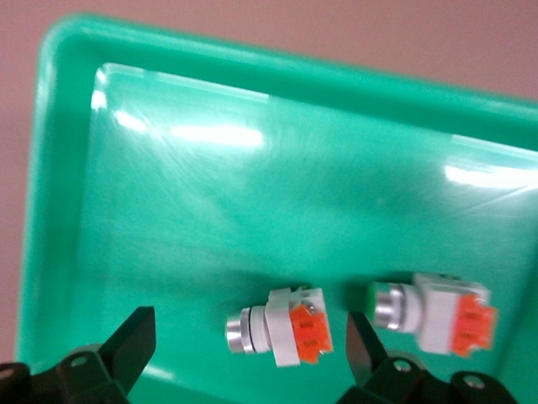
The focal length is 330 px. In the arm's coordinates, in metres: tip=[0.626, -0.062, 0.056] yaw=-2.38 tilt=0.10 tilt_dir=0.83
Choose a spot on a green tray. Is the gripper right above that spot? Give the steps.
Green tray: pixel (253, 193)
Going straight down, the gripper lands at: (264, 290)
Error right in the image ≈ -0.005 m
Error up in the image ≈ 0.066 m
Image right, in the arm's axes = (cos(yaw), sin(yaw)) = (cos(-2.38), sin(-2.38)) = (-0.724, -0.690)
Image up, in the arm's axes = (-sin(yaw), cos(yaw)) = (0.690, -0.724)
Move = error right · image right + error up · image up = -0.005 · (-0.724, -0.690) + 0.066 · (0.690, -0.724) = (0.049, -0.044) m
Goal = tip + move = (0.626, -0.062) + (0.049, -0.044) = (0.675, -0.106) m
Length of the move = √(0.049² + (-0.044)²) = 0.066 m
Lined up (within 0.02 m)? 0.066 ≥ 0.02, so no
